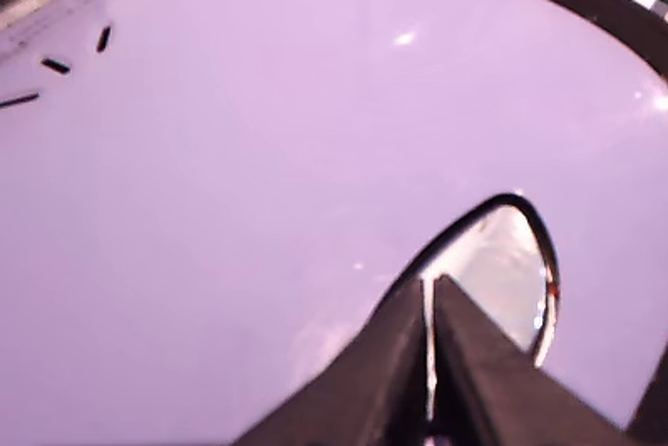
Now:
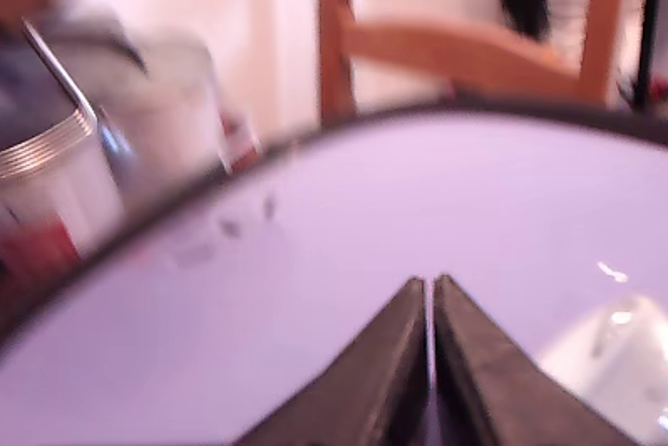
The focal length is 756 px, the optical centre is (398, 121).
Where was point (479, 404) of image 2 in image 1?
on the gripper
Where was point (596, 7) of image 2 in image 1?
out of view
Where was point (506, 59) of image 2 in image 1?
out of view
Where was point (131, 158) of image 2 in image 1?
out of view
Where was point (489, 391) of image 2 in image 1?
on the gripper
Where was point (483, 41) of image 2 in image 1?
out of view
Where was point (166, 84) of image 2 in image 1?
out of view
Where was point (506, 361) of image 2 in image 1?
on the gripper
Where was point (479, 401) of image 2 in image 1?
on the gripper
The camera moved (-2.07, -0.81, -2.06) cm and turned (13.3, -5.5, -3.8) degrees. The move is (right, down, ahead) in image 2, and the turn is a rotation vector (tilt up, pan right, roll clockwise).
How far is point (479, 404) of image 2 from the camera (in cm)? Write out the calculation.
Same point in image 1: it moves with the camera, so can't triangulate
Depth ≈ 8.8 cm
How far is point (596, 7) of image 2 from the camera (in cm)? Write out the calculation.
Same point in image 1: out of view, so can't triangulate
Depth ≈ 54.4 cm
